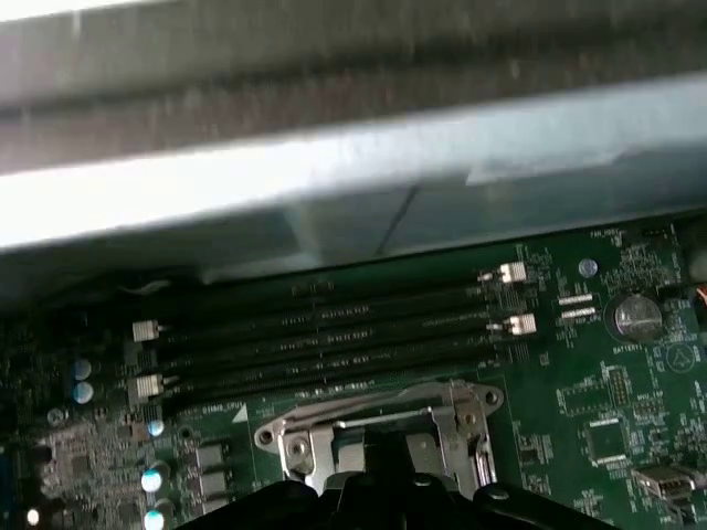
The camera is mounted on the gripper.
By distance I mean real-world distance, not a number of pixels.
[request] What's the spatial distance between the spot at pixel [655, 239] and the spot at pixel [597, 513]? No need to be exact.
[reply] about 0.12 m
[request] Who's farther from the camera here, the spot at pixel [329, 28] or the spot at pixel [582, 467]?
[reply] the spot at pixel [582, 467]
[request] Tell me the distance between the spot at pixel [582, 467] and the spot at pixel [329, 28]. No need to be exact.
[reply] about 0.20 m
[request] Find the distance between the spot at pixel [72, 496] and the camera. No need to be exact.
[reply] about 0.17 m
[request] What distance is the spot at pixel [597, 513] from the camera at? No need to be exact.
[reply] about 0.18 m
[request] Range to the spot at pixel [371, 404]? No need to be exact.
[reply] about 0.18 m
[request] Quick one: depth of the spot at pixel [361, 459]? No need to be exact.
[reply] about 0.17 m
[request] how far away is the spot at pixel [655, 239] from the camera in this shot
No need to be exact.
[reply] about 0.19 m
